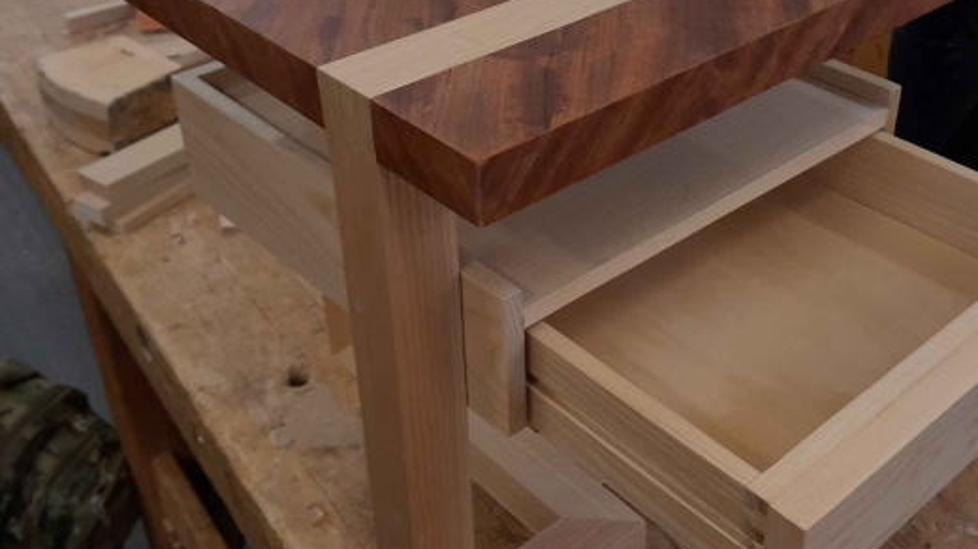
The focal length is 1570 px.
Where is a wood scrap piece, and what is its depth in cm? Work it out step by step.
Pixel: (113, 87)
Opposite edges: (38, 62), (175, 106)
Size in the image = √((175 - 38)² + (106 - 62)²) = 144 px
Actual size ≈ 15.4 cm
Depth = focal length · actual size / size in the image = 1570 · 15.4 / 144 = 167.9 cm
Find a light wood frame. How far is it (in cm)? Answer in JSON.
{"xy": [452, 444], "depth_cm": 104.4}
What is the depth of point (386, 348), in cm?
97.7
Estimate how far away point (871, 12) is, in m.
1.02
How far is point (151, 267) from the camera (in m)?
1.57
